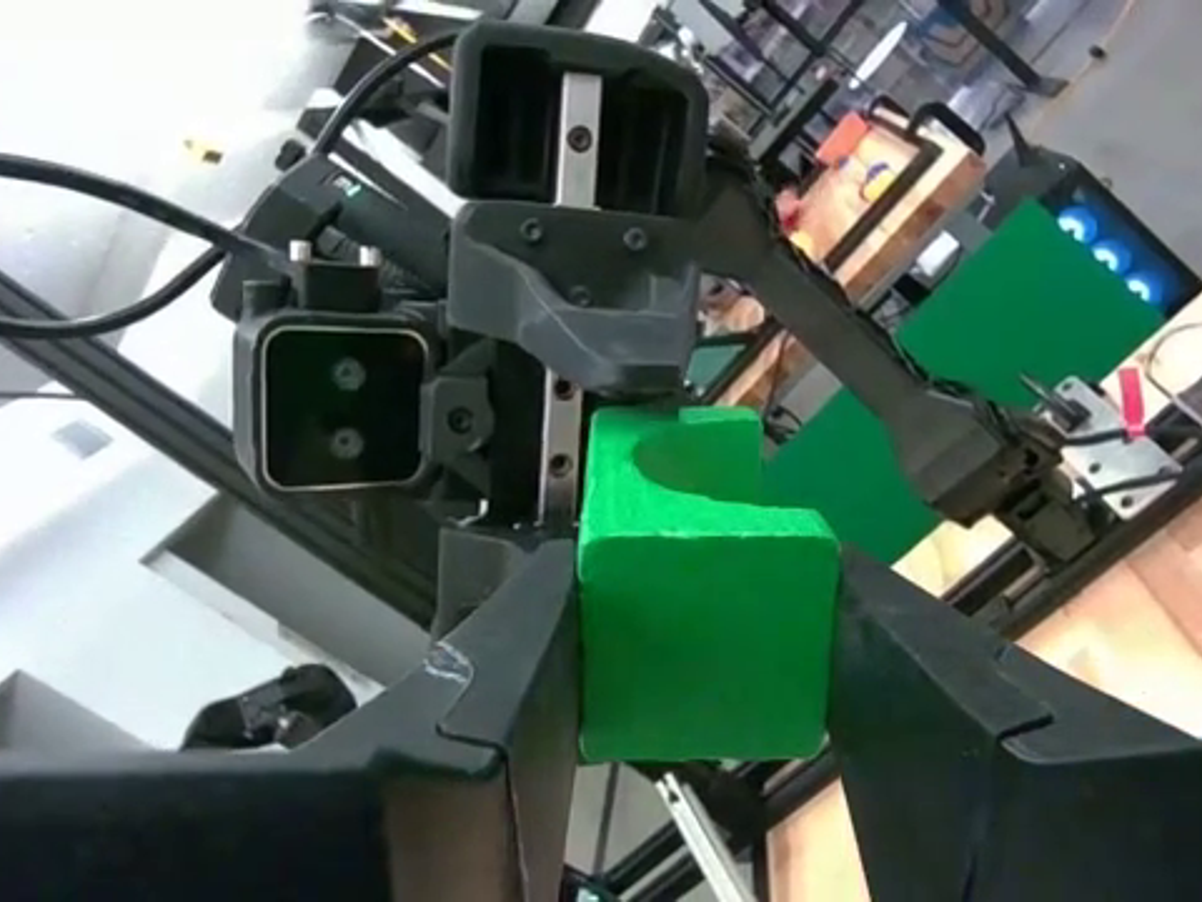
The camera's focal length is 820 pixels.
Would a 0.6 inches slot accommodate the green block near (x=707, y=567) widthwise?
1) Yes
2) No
2)
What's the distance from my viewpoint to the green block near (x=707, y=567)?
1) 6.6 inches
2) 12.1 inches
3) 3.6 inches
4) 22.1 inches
3)
